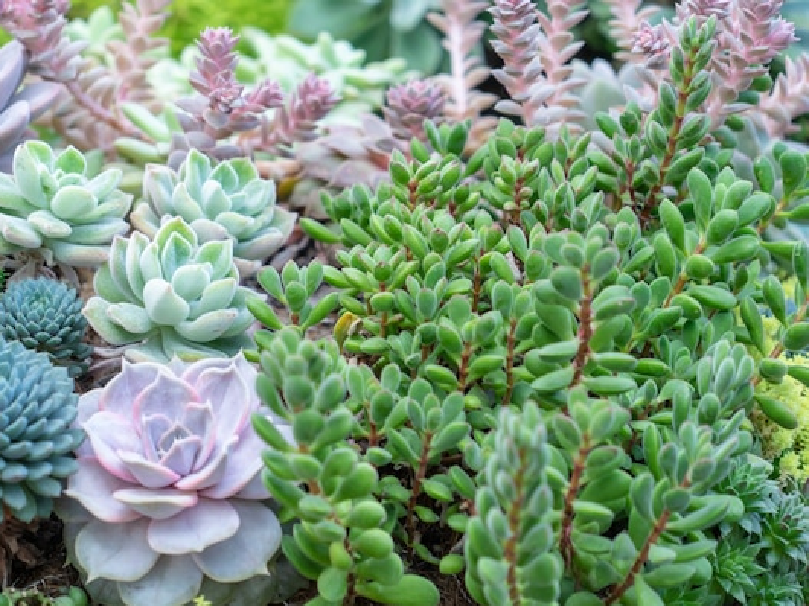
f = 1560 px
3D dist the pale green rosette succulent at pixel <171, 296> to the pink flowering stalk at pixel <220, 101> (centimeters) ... 20.1
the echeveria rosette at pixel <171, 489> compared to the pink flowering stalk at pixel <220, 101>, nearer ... echeveria rosette
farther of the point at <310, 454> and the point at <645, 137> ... point at <645, 137>
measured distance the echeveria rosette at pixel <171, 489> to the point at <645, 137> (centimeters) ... 40.4
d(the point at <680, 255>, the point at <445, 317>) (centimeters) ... 16.4
